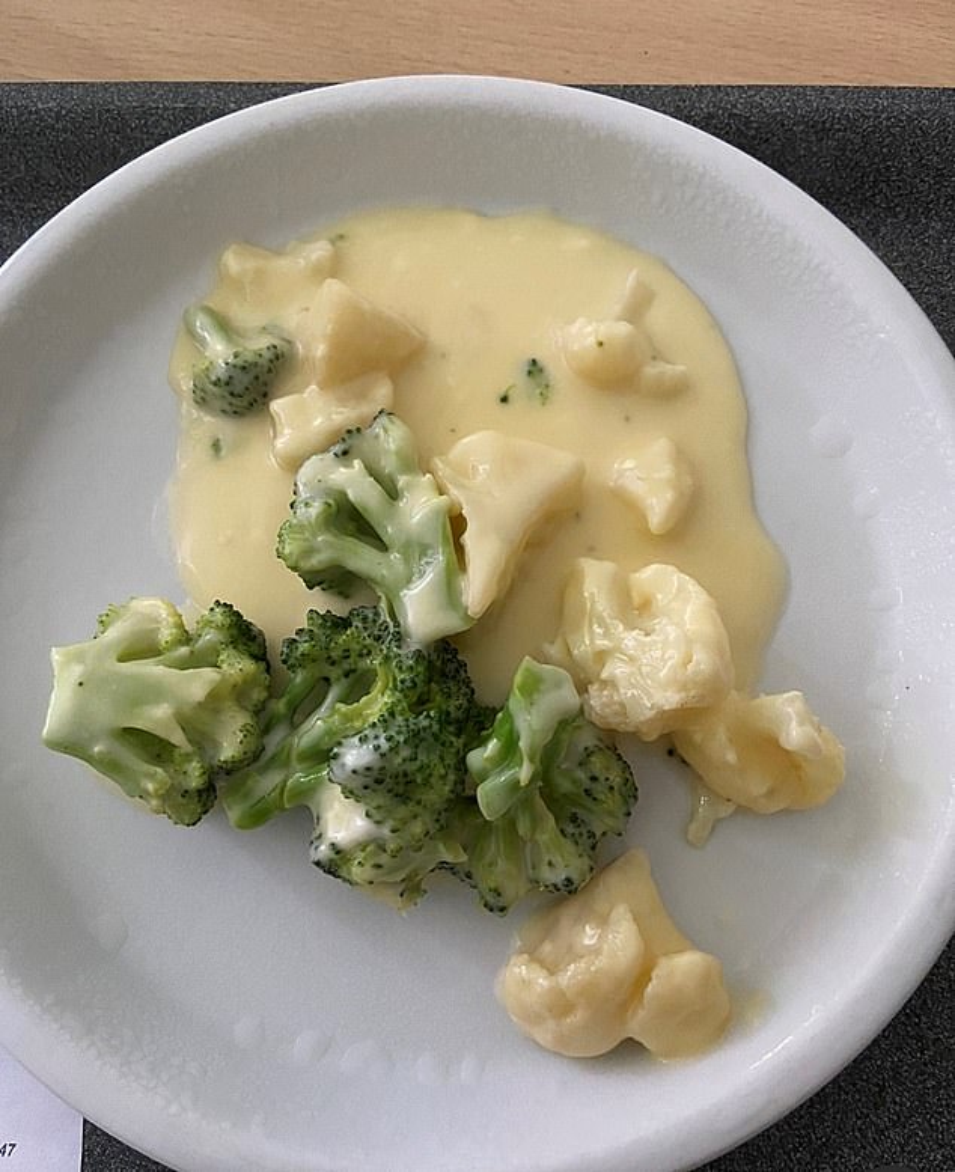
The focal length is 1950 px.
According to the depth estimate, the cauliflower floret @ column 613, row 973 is 436 mm from the camera.
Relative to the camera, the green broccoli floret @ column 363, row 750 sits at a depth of 432 mm.
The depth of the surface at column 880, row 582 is 481 mm.
